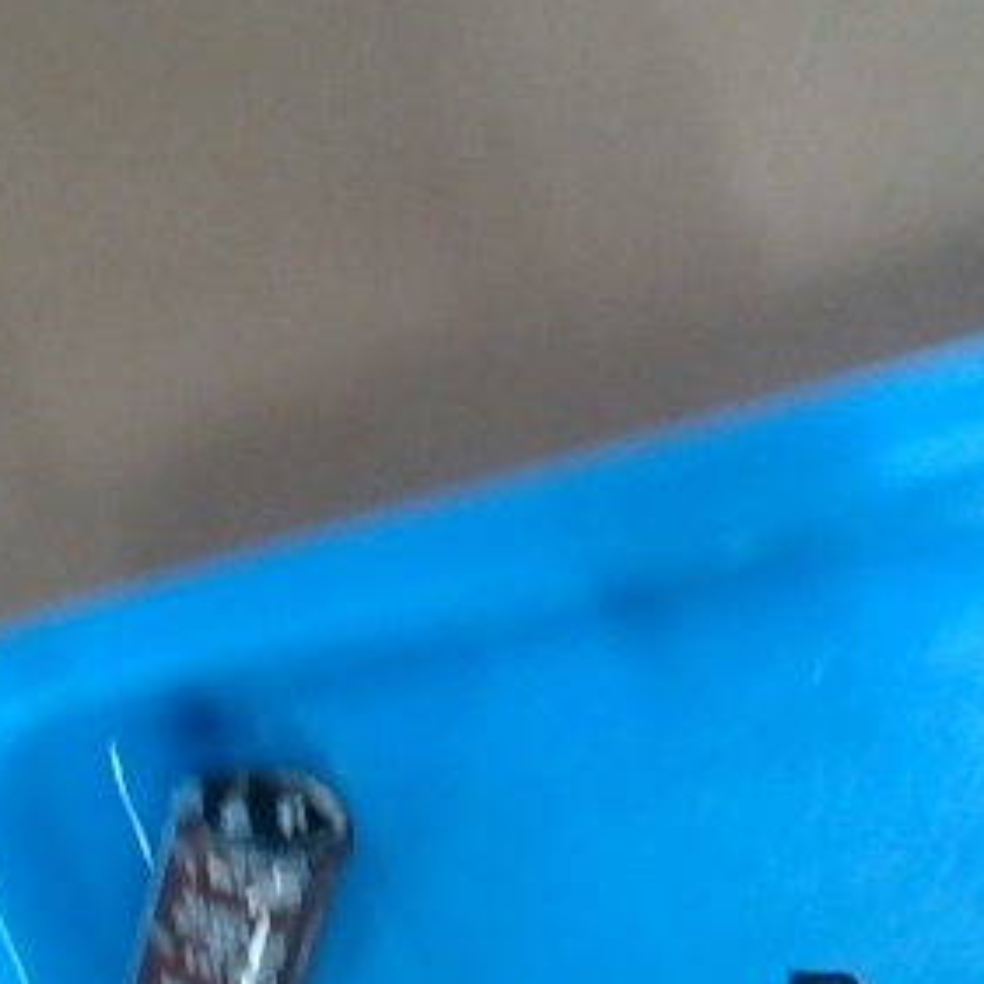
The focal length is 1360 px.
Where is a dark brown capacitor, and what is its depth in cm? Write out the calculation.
Pixel: (253, 852)
Opposite edges: (147, 905), (309, 951)
Size in pixels = sqrt((309 - 147)**2 + (951 - 905)**2) = 168 px
Real size ~ 2.7 cm
Depth = focal length * real size / size in pixels = 1360 * 2.7 / 168 = 21.9 cm
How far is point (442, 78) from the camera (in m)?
0.204
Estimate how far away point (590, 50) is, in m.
0.199
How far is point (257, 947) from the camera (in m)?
0.217
